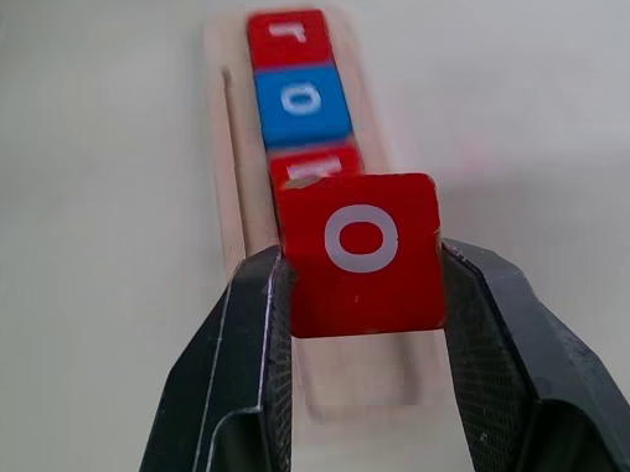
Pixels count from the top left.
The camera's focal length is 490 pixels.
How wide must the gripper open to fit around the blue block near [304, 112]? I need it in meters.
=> Around 0.031 m, I'd say.
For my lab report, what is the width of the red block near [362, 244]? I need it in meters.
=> The red block near [362, 244]: about 0.030 m.
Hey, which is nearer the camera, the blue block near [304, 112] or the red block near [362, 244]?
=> The red block is nearer the lens.
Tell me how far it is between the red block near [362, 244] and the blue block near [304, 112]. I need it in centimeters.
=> They're about 9.1 cm apart.
